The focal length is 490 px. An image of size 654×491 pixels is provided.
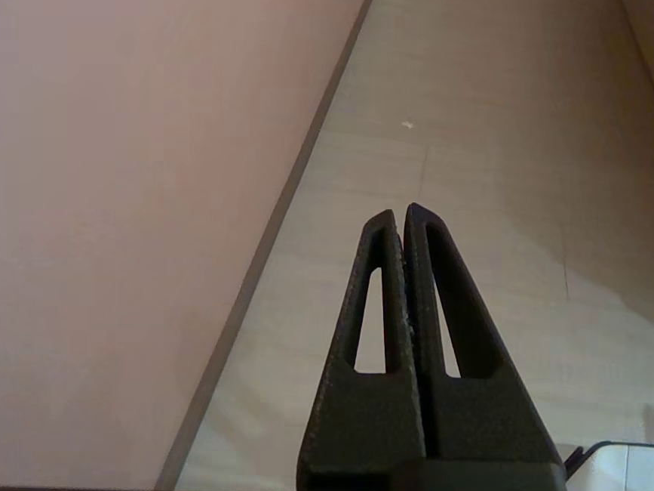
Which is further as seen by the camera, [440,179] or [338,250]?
[440,179]

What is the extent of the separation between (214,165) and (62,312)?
0.301 metres

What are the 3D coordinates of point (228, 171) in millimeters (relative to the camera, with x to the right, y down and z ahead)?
(-139, -105, 713)

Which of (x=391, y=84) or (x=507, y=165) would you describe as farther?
(x=391, y=84)

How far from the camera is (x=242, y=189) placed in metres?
0.779

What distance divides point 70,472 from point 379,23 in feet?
4.698

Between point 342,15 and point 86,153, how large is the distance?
979 mm

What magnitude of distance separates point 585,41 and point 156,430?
1553 mm

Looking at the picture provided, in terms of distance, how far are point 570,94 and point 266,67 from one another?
2.938 ft

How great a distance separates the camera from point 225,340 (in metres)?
0.793

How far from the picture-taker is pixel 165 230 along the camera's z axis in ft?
1.853

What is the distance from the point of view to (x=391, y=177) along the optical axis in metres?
1.075

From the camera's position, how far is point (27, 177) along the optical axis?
35.9cm

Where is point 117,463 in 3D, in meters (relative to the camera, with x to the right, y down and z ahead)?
(-0.223, 0.232, 0.538)

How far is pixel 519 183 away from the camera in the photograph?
106.0 centimetres

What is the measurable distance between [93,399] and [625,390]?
757mm

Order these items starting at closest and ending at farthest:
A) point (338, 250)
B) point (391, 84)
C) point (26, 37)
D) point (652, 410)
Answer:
point (26, 37)
point (652, 410)
point (338, 250)
point (391, 84)

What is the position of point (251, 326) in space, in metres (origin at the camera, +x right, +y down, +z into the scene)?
(-0.126, 0.138, 0.845)

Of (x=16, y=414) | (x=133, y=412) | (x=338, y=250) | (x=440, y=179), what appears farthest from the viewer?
(x=440, y=179)

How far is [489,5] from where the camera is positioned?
5.247 ft

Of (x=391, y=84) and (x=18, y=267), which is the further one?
(x=391, y=84)

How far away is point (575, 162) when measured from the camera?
1.101m

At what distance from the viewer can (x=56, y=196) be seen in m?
0.390
